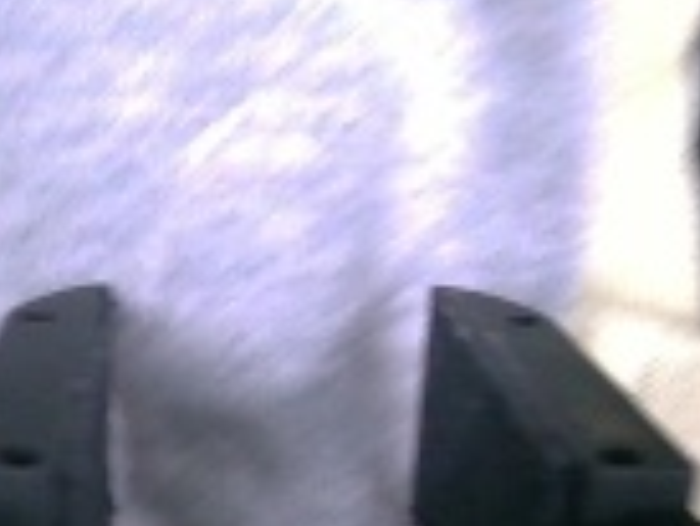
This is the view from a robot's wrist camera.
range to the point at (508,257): 11.8 cm
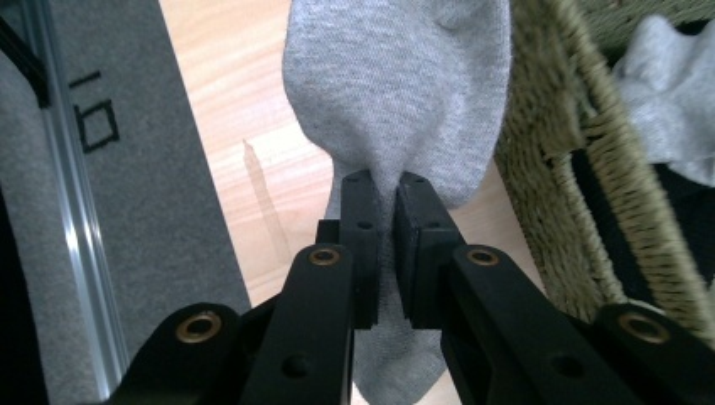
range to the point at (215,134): 25.6 cm
